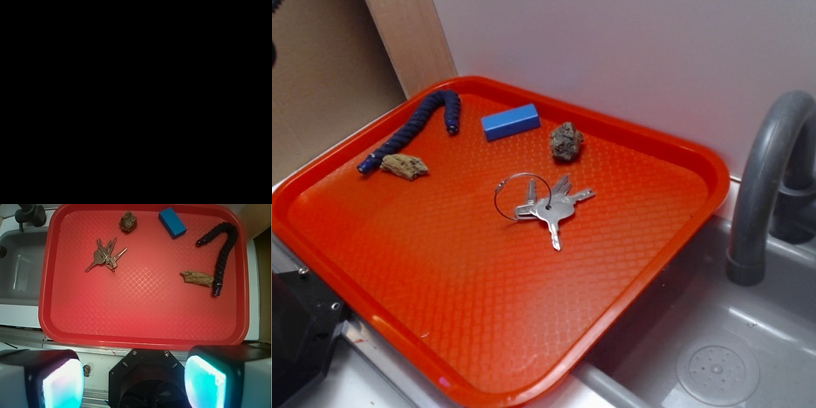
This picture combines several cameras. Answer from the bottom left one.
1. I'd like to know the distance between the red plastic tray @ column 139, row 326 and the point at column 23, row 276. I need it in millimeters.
I'd say 287 mm.
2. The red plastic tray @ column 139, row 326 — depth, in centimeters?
That's 27.6 cm.
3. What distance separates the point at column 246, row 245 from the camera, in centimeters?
Maybe 27.4 cm.
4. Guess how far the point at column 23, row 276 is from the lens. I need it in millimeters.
305 mm, roughly.
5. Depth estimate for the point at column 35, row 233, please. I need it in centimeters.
The camera is 30.3 cm from the point at column 35, row 233.
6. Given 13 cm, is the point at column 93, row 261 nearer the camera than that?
No.
